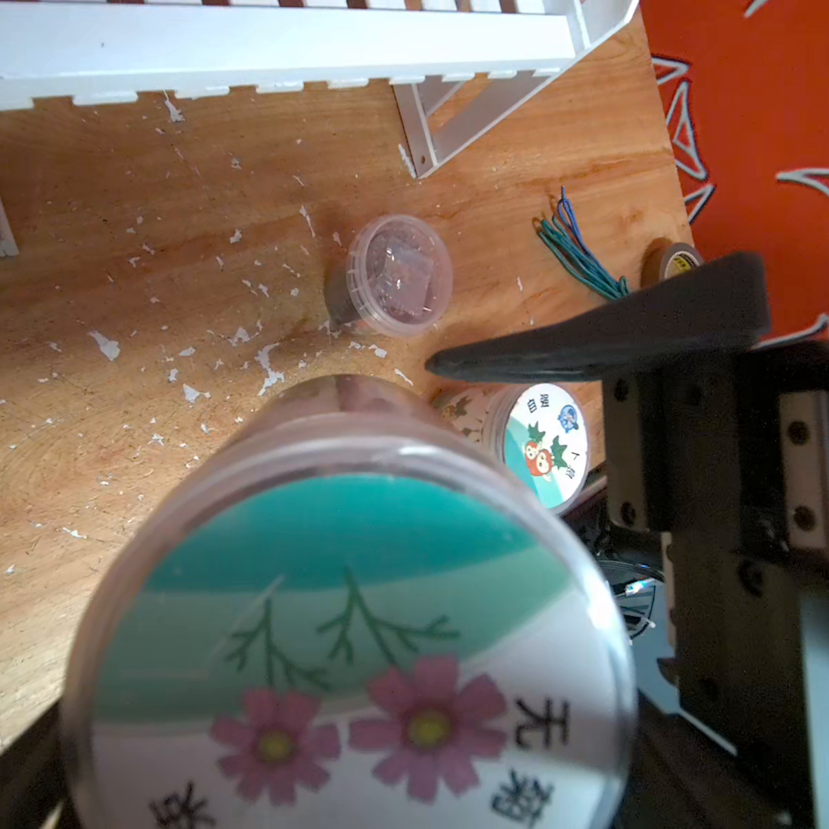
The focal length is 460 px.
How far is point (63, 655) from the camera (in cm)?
25.0
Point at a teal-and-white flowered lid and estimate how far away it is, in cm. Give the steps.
Pixel: (354, 633)
Edge pixels: (103, 651), (612, 651)
Span in the image = 612 - 103 = 509 px
Real span: about 6.9 cm
Distance from the camera = focal length * real span / span in the image = 460 * 6.9 / 509 = 6.2 cm
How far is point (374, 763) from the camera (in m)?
0.065
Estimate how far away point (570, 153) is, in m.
0.454
